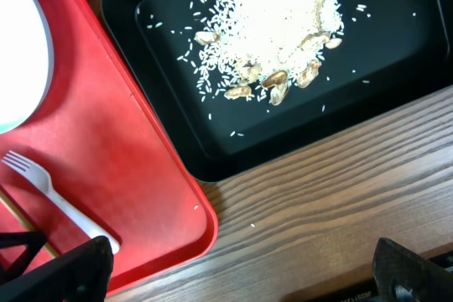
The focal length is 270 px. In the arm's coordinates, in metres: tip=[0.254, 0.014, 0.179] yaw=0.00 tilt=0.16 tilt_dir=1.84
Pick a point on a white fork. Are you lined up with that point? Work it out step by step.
White fork: pixel (23, 166)
Going straight down, the gripper lands at: (251, 133)
Offset right in the picture ~ -0.252 m
Offset up in the picture ~ -0.040 m
Picture right, in the arm's axes = (cos(yaw), sin(yaw)) = (cos(0.00), sin(0.00)) = (1.000, 0.000)
Picture up, in the arm's axes = (-sin(yaw), cos(yaw)) = (0.000, 1.000)
Move = offset right * picture right + offset up * picture up = -0.252 * (1.000, 0.000) + (-0.040) * (0.000, 1.000) = (-0.252, -0.040) m
New position = tip + move = (0.254, 0.014) + (-0.252, -0.040) = (0.002, -0.026) m
Length of the move = sqrt((-0.252)**2 + (-0.040)**2) = 0.255 m
Lined up (within 0.02 m)? 0.255 >= 0.02, so no
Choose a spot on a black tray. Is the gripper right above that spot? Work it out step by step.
Black tray: pixel (411, 53)
Going straight down, the gripper lands at: (251, 133)
Offset right in the picture ~ 0.145 m
Offset up in the picture ~ 0.078 m
Picture right, in the arm's axes = (cos(yaw), sin(yaw)) = (cos(0.00), sin(0.00)) = (1.000, 0.000)
Picture up, in the arm's axes = (-sin(yaw), cos(yaw)) = (0.000, 1.000)
Move = offset right * picture right + offset up * picture up = 0.145 * (1.000, 0.000) + 0.078 * (0.000, 1.000) = (0.145, 0.078) m
New position = tip + move = (0.254, 0.014) + (0.145, 0.078) = (0.399, 0.092) m
Length of the move = sqrt(0.145**2 + 0.078**2) = 0.165 m
Lined up (within 0.02 m)? 0.165 >= 0.02, so no
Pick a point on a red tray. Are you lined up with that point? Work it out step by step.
Red tray: pixel (92, 135)
Going straight down, the gripper lands at: (251, 133)
Offset right in the picture ~ -0.169 m
Offset up in the picture ~ -0.004 m
Picture right, in the arm's axes = (cos(yaw), sin(yaw)) = (cos(0.00), sin(0.00)) = (1.000, 0.000)
Picture up, in the arm's axes = (-sin(yaw), cos(yaw)) = (0.000, 1.000)
Move = offset right * picture right + offset up * picture up = -0.169 * (1.000, 0.000) + (-0.004) * (0.000, 1.000) = (-0.169, -0.004) m
New position = tip + move = (0.254, 0.014) + (-0.169, -0.004) = (0.085, 0.010) m
Length of the move = sqrt((-0.169)**2 + (-0.004)**2) = 0.169 m
Lined up (within 0.02 m)? 0.169 >= 0.02, so no
